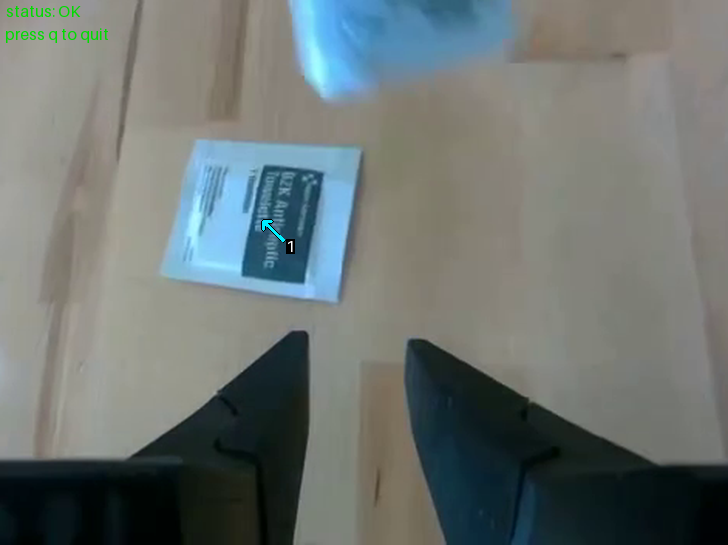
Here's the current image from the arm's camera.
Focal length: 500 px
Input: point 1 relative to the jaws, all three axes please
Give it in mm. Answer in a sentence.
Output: Your fingertips get to point 1 if you move the hand 25 millimeters left, 16 millimeters up and 57 millimeters forward.
